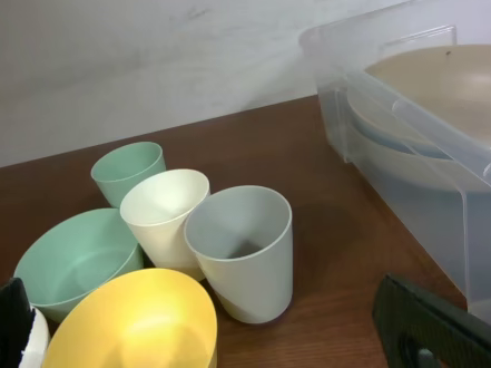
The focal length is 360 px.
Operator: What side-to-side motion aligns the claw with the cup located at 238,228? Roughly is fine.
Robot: Right by 0.03 m.
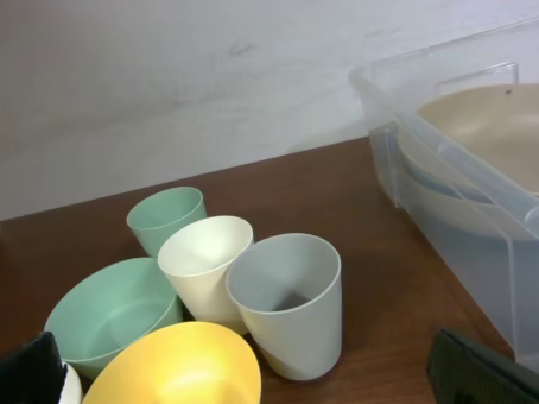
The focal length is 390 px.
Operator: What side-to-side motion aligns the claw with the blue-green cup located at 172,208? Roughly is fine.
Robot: Left by 0.08 m.
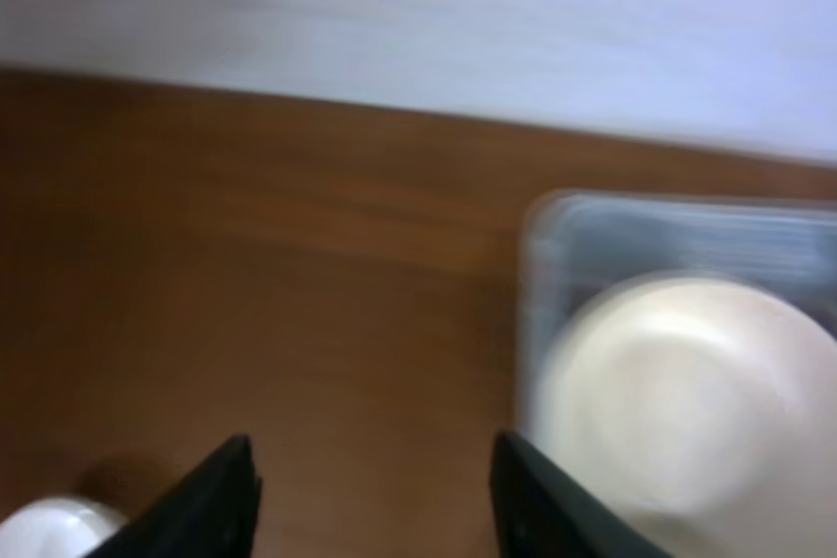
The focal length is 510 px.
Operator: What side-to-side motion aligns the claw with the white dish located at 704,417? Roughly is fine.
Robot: Right by 0.24 m.
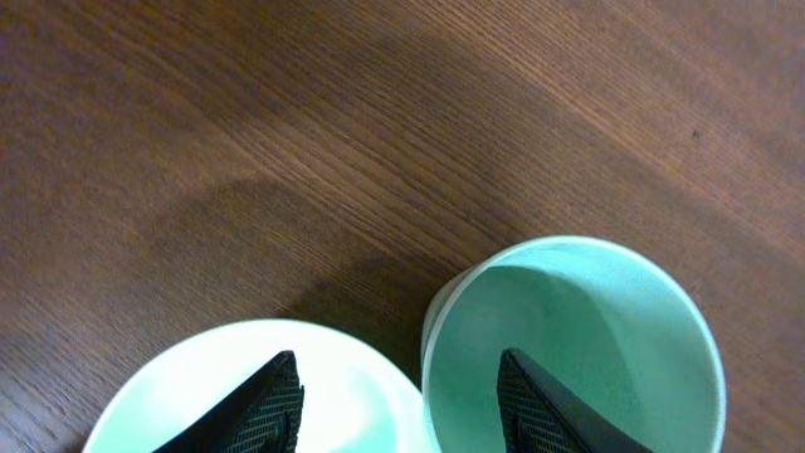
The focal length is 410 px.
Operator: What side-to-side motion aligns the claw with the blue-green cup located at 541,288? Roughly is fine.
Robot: Right by 0.06 m.
